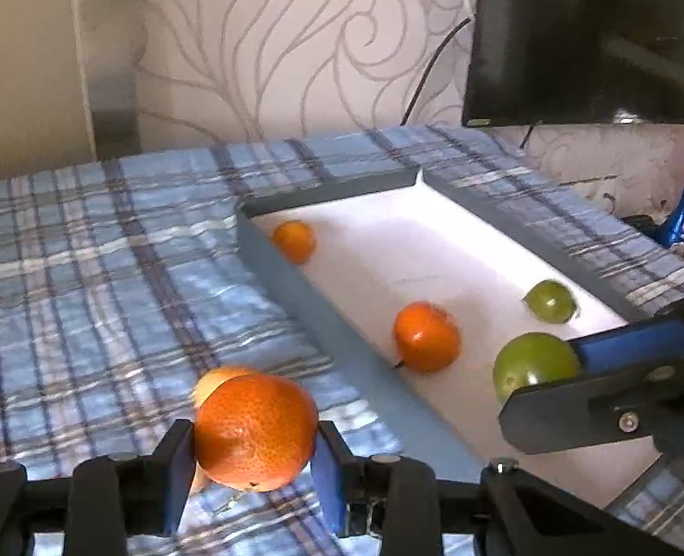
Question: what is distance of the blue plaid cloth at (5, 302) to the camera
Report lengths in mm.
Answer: Approximately 325 millimeters.

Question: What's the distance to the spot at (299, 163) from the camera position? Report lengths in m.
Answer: 0.534 meters or so.

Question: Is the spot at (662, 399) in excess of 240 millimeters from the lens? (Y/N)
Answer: N

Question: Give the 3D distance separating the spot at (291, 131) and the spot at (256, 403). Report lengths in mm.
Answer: Estimated: 634 millimeters.

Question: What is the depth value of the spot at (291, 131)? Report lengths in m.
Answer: 0.723 meters.

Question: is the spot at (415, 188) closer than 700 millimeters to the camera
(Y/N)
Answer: Y

